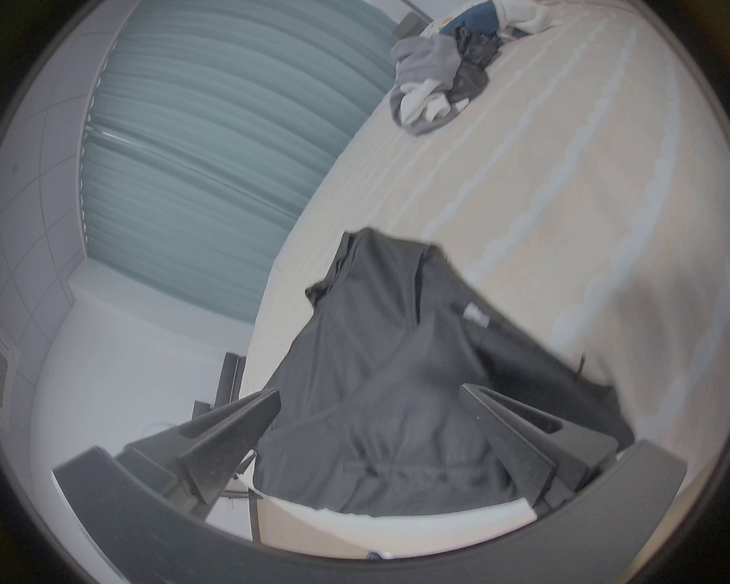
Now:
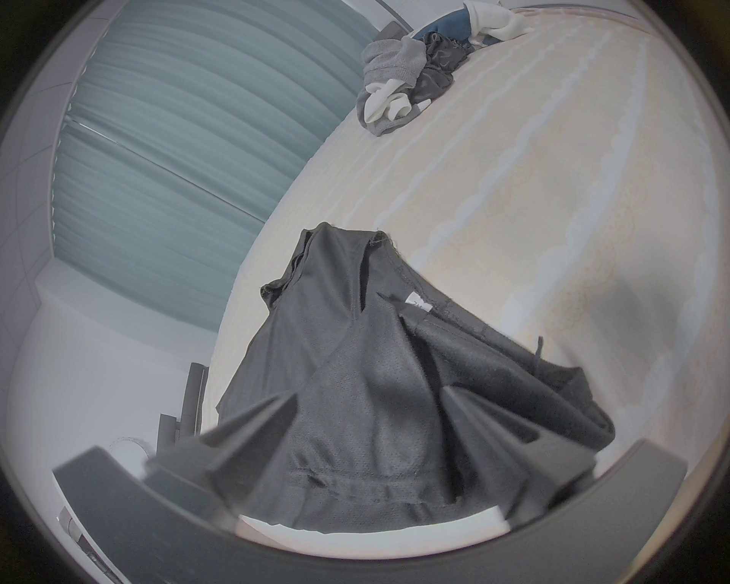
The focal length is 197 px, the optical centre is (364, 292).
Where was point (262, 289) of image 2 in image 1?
[307, 290]
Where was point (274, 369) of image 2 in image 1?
[322, 368]
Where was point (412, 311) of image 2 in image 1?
[473, 325]
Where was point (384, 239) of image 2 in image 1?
[437, 252]
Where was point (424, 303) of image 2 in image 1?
[481, 317]
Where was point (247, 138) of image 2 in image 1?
[275, 136]
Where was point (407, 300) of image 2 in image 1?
[465, 313]
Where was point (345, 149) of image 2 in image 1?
[380, 147]
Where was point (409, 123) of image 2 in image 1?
[448, 124]
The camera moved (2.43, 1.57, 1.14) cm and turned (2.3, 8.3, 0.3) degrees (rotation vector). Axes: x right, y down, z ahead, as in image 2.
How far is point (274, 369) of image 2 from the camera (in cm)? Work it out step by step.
Same point in image 1: (322, 368)
Lens distortion: too large to triangulate
Estimated depth ~ 23.7 cm
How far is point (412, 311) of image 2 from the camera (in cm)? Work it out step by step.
Same point in image 1: (473, 325)
Lens distortion: too large to triangulate
Estimated depth ~ 12.2 cm
